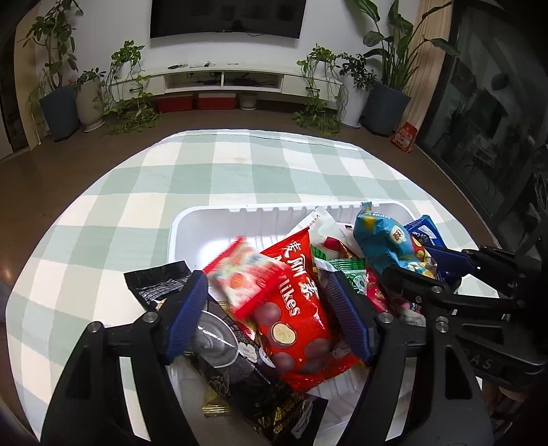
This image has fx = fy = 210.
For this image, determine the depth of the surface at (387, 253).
124 mm

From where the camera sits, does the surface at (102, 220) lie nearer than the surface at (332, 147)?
yes

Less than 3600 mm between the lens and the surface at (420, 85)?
yes

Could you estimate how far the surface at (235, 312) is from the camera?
118 mm

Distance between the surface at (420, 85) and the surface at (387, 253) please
2499 mm

